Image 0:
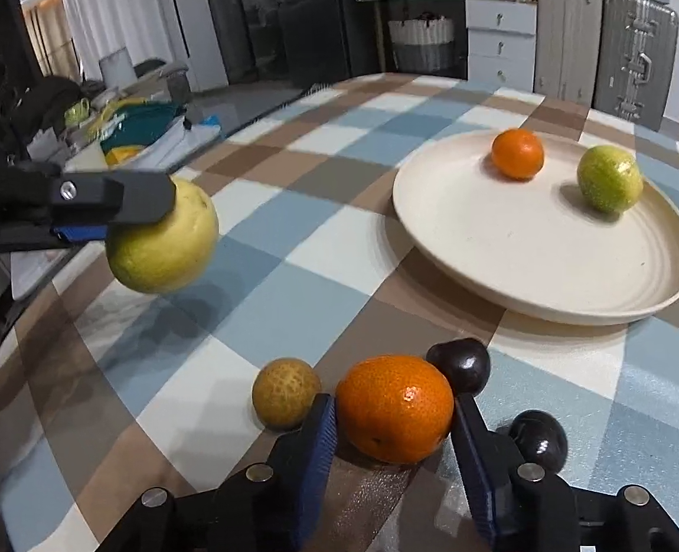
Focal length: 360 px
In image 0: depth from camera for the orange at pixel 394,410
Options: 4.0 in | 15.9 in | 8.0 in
4.0 in
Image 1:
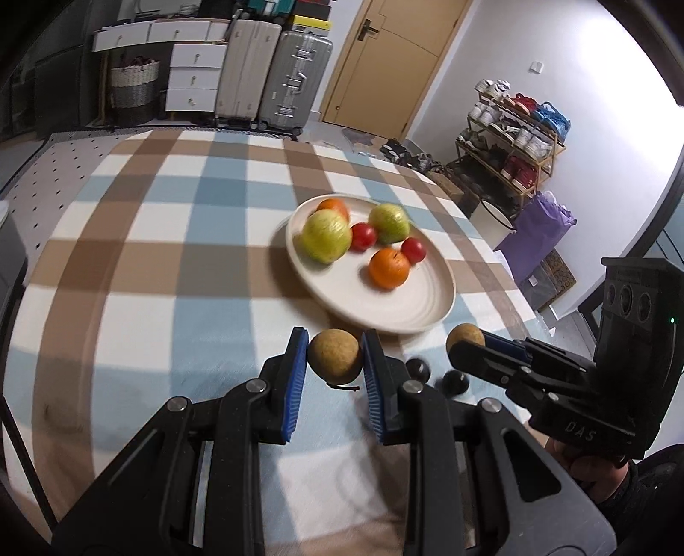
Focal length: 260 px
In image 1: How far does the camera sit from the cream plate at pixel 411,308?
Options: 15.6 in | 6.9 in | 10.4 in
10.4 in
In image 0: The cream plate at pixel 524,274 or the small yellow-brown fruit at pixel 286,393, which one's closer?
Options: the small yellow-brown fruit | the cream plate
the small yellow-brown fruit
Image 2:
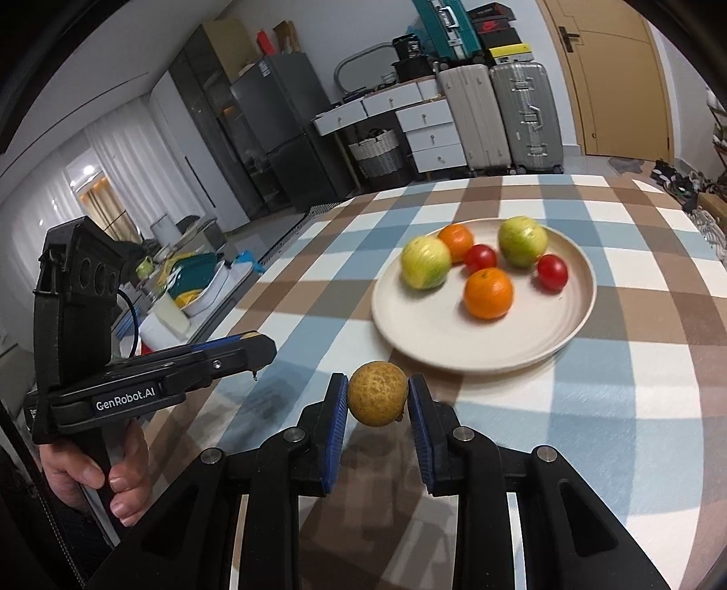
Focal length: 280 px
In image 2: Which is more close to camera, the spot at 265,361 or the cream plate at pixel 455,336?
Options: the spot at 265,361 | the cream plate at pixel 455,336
the spot at 265,361
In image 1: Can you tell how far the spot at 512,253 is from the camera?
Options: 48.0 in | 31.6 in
48.0 in
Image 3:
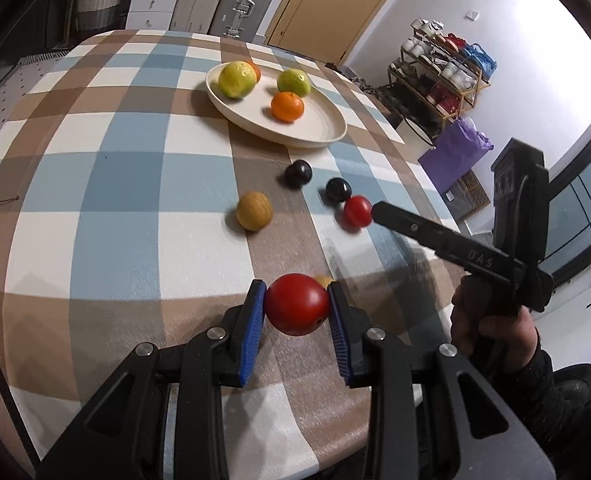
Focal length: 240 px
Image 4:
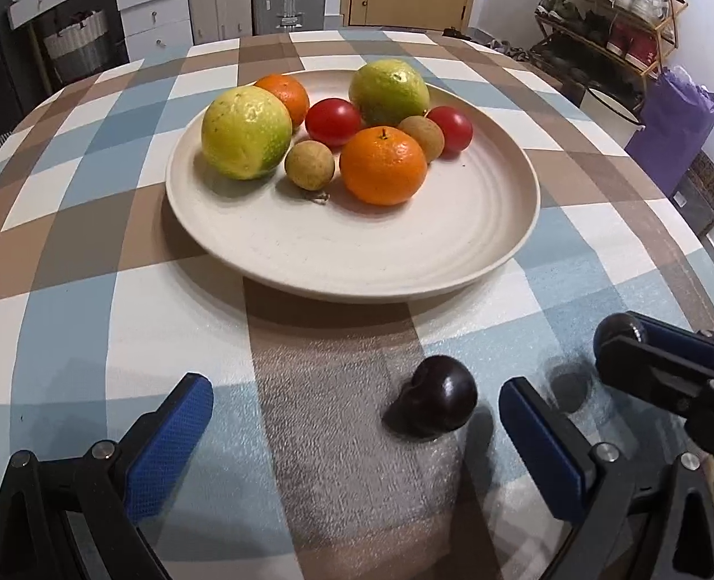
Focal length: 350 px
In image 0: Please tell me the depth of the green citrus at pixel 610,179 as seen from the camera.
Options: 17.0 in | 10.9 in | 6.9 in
6.9 in
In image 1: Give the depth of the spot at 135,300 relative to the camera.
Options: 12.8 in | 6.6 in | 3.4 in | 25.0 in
6.6 in
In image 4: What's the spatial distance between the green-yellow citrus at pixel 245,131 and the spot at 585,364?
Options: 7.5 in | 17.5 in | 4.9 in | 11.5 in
7.5 in
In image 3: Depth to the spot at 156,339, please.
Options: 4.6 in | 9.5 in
4.6 in
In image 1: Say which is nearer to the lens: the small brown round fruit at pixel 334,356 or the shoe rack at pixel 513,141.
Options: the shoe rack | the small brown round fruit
the small brown round fruit
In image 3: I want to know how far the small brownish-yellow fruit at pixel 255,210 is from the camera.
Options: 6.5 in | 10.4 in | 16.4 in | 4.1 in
6.5 in
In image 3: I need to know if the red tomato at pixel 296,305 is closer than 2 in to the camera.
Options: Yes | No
No
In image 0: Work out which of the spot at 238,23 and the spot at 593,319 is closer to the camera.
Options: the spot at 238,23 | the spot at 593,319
the spot at 593,319
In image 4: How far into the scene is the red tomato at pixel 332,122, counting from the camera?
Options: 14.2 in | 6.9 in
6.9 in
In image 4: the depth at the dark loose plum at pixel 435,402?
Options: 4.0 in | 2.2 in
4.0 in
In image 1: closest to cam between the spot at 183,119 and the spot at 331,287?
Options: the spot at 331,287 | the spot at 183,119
the spot at 331,287
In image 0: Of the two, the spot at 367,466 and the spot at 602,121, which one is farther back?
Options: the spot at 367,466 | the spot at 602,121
the spot at 602,121
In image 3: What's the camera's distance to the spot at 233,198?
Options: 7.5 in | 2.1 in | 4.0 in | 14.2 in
7.5 in
